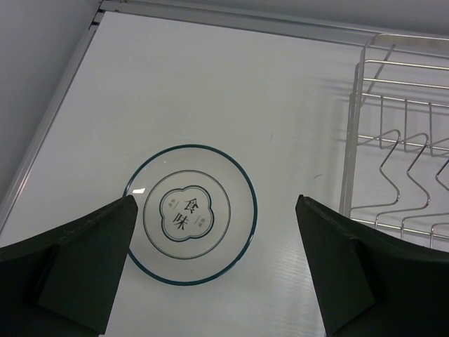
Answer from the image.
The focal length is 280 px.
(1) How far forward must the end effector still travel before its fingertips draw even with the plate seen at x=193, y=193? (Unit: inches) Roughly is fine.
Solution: About 5in along the axis.
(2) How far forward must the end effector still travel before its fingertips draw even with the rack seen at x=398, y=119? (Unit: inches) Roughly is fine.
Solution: About 9in along the axis.
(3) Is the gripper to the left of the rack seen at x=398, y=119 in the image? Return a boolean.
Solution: True
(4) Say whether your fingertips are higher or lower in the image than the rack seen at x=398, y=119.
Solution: The fingertips are lower in the image.
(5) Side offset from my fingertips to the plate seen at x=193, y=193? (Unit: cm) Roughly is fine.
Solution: From here, 4cm left.
